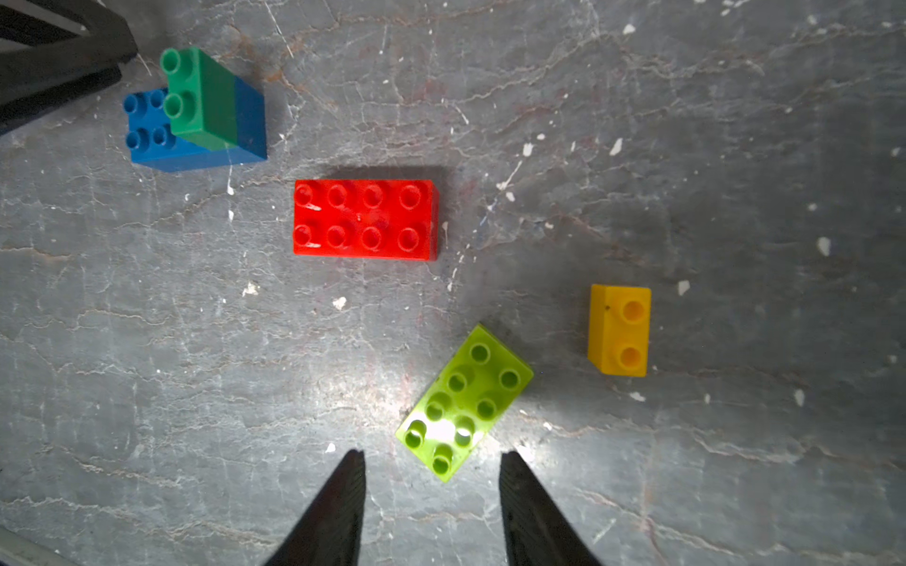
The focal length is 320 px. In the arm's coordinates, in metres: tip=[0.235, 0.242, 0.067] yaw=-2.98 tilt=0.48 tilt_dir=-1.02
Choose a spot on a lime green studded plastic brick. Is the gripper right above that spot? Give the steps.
Lime green studded plastic brick: at (486, 376)
Where the gripper would land: (458, 407)
Gap right in the picture ≈ 0.011 m
Gap up in the picture ≈ 0.013 m
Picture right, in the arm's axes = (cos(yaw), sin(yaw)) = (cos(-2.98), sin(-2.98)) = (-0.987, -0.161)
Picture up, in the arm's axes = (-sin(yaw), cos(yaw)) = (0.161, -0.987)
Move = gap right · picture right + gap up · picture up = 0.011 · (-0.987, -0.161) + 0.013 · (0.161, -0.987) = (-0.009, -0.015) m
New position = tip + move = (0.235, 0.242) + (-0.009, -0.015) = (0.226, 0.227) m
Distance to move = √((-0.009)² + (-0.015)²) = 0.017 m
Lined up (within 0.02 m)? 0.017 < 0.02, so yes
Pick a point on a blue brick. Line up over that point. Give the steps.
Blue brick: at (165, 152)
Where the gripper would land: (458, 407)
Gap right in the picture ≈ -0.135 m
Gap up in the picture ≈ 0.105 m
Picture right, in the arm's axes = (cos(yaw), sin(yaw)) = (cos(-2.98), sin(-2.98)) = (-0.987, -0.161)
Picture up, in the arm's axes = (-sin(yaw), cos(yaw)) = (0.161, -0.987)
Move = gap right · picture right + gap up · picture up = -0.135 · (-0.987, -0.161) + 0.105 · (0.161, -0.987) = (0.150, -0.082) m
New position = tip + move = (0.235, 0.242) + (0.150, -0.082) = (0.385, 0.160) m
Distance to move = √(0.150² + (-0.082)²) = 0.171 m
Lined up to begin with (within 0.02 m)? 0.171 ≥ 0.02, so no
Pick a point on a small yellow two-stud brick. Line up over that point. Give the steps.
Small yellow two-stud brick: at (621, 305)
Where the gripper would land: (458, 407)
Gap right in the picture ≈ 0.060 m
Gap up in the picture ≈ 0.044 m
Picture right, in the arm's axes = (cos(yaw), sin(yaw)) = (cos(-2.98), sin(-2.98)) = (-0.987, -0.161)
Picture up, in the arm's axes = (-sin(yaw), cos(yaw)) = (0.161, -0.987)
Move = gap right · picture right + gap up · picture up = 0.060 · (-0.987, -0.161) + 0.044 · (0.161, -0.987) = (-0.052, -0.053) m
New position = tip + move = (0.235, 0.242) + (-0.052, -0.053) = (0.183, 0.189) m
Distance to move = √((-0.052)² + (-0.053)²) = 0.074 m
Lined up to begin with (within 0.02 m)? 0.074 ≥ 0.02, so no
